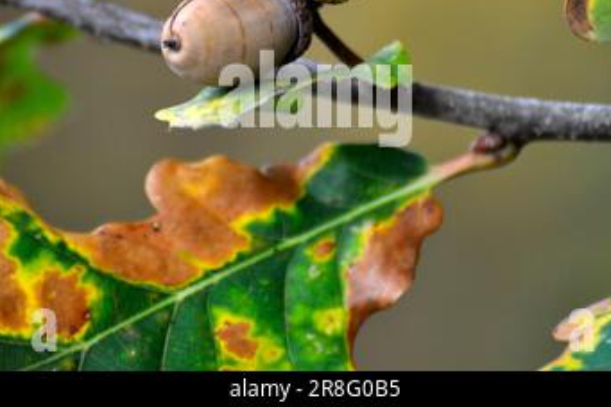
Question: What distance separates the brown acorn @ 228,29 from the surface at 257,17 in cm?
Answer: ~0.5 cm

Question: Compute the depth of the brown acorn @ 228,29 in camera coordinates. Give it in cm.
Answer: ~26.8 cm

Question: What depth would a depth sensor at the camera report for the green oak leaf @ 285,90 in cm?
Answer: ~26.8 cm

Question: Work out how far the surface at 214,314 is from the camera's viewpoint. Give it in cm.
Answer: ~31.4 cm

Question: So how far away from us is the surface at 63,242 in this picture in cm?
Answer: ~31.4 cm

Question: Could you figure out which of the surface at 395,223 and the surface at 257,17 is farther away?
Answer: the surface at 395,223

